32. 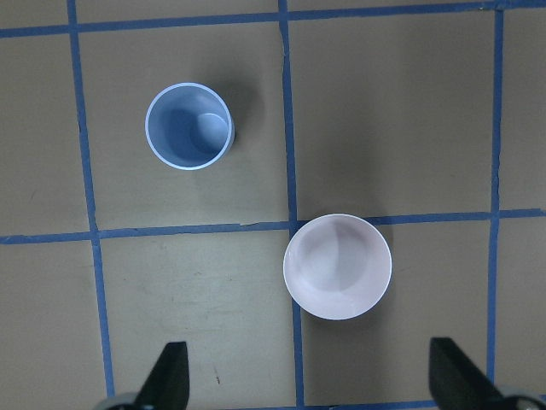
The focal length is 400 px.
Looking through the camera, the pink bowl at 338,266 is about 0.479 m away.
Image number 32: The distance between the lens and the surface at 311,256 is 0.478 m.
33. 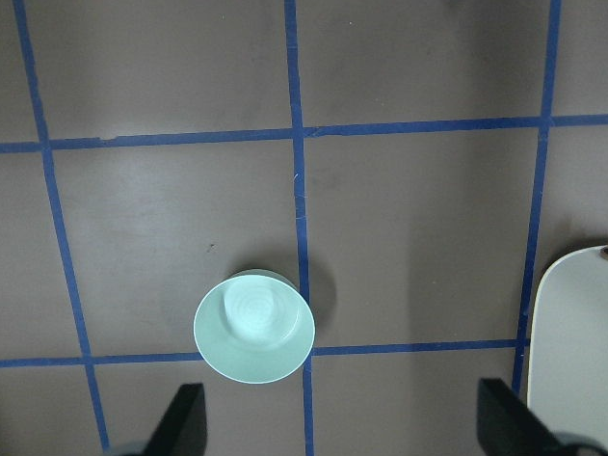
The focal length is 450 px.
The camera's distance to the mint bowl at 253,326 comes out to 0.488 m.
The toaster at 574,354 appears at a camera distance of 0.491 m.
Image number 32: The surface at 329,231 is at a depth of 0.473 m.
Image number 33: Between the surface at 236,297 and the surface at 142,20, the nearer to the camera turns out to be the surface at 142,20.
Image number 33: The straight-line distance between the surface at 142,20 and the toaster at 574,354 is 0.557 m.
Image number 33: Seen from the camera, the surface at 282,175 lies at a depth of 0.443 m.
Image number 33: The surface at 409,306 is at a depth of 0.483 m.
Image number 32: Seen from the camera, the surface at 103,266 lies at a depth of 0.485 m.
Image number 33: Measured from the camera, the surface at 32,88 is 0.420 m away.
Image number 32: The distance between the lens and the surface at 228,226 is 0.478 m.
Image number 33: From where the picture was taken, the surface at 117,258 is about 0.468 m away.
